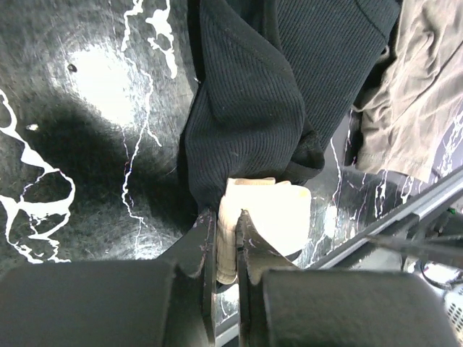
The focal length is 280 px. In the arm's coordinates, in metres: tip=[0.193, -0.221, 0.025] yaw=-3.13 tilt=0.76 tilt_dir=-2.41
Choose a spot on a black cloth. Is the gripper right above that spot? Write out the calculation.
Black cloth: at (323, 47)
Where the gripper would land: (210, 199)
Gap right in the picture ≈ 0.063 m
Gap up in the picture ≈ 0.082 m
Picture right, in the arm's axes = (cos(yaw), sin(yaw)) = (cos(-3.13), sin(-3.13)) = (-1.000, -0.012)
Picture up, in the arm's axes = (-sin(yaw), cos(yaw)) = (0.012, -1.000)
Move = gap right × picture right + gap up × picture up = 0.063 × (-1.000, -0.012) + 0.082 × (0.012, -1.000) = (-0.062, -0.083) m
New position = tip + move = (0.193, -0.221) + (-0.062, -0.083) = (0.131, -0.304) m
Distance to move = √((-0.062)² + (-0.083)²) = 0.104 m
Lined up (within 0.02 m)? 0.104 ≥ 0.02, so no
